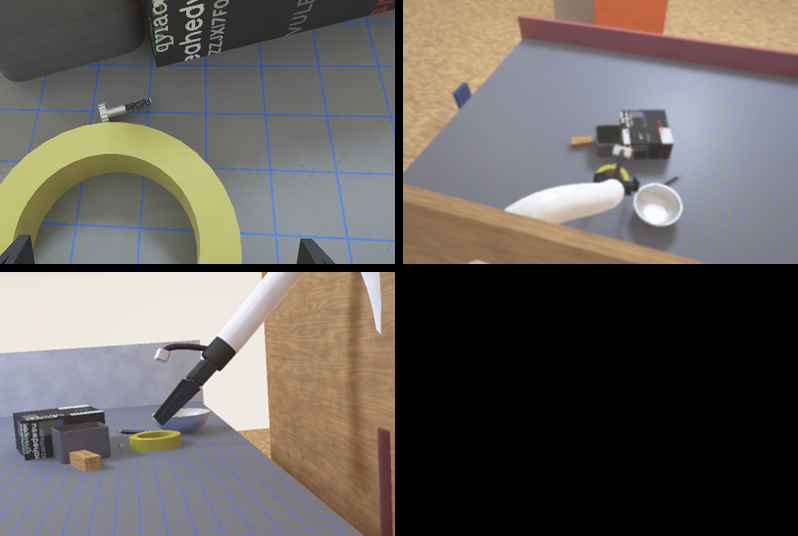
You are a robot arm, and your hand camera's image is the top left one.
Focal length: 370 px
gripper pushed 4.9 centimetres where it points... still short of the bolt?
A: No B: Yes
B
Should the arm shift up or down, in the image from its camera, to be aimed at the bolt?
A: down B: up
B
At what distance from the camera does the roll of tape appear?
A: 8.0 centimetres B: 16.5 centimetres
B
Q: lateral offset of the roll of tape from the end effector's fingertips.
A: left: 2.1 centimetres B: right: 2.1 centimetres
A
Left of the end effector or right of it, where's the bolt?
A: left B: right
A
